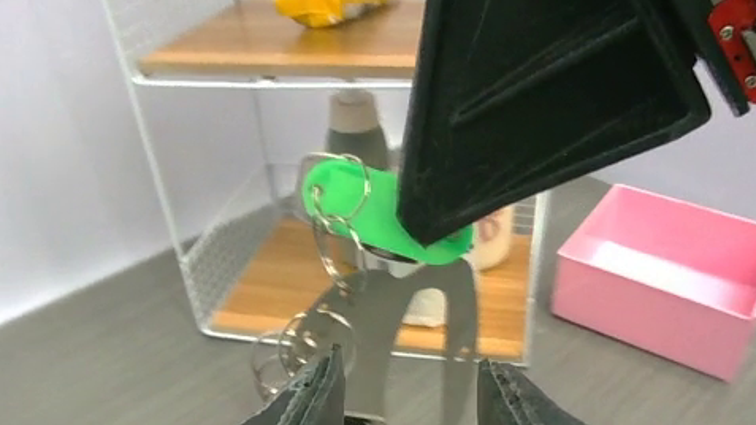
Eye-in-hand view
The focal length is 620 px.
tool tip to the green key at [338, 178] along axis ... 52 millimetres
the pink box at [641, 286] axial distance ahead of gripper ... 254 millimetres
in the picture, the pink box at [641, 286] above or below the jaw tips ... above
